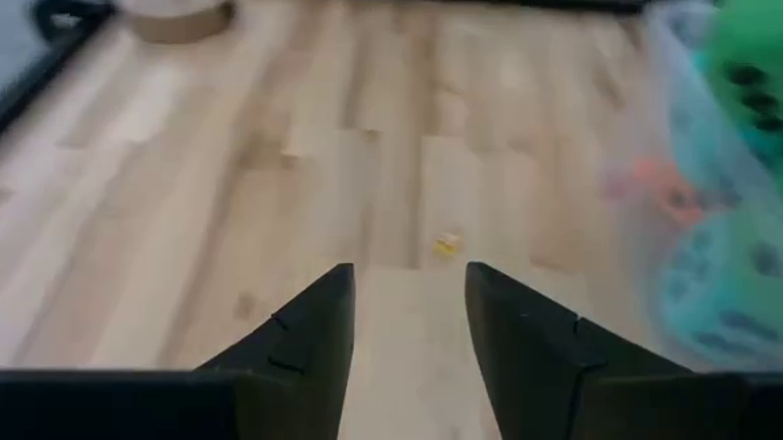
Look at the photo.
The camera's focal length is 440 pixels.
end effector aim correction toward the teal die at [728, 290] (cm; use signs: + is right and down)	[19.7, 7.9]
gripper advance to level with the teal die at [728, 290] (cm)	12.3
